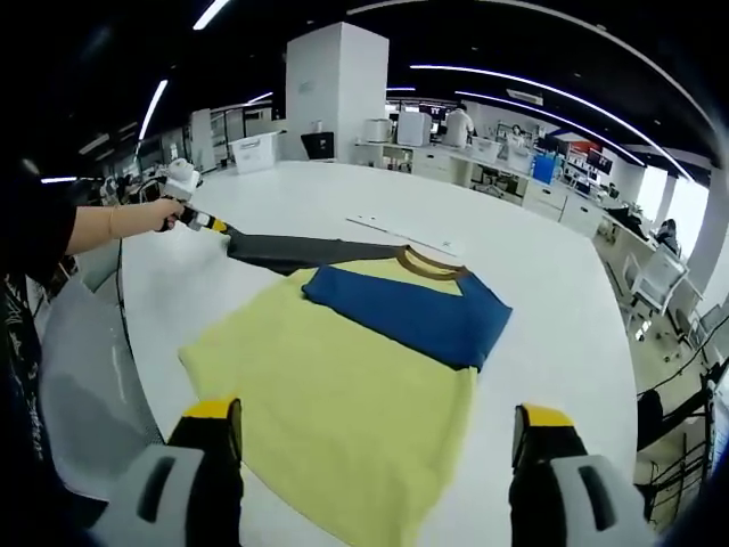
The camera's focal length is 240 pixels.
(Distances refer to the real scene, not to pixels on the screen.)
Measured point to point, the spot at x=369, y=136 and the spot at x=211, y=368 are 2745 millimetres apart.
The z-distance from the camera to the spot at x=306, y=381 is 251 millimetres.
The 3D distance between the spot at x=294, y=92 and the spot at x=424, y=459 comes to 3581 millimetres.
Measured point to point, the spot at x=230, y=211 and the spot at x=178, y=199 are 395 millimetres apart.
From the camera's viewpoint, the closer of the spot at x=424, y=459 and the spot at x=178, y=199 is the spot at x=424, y=459.
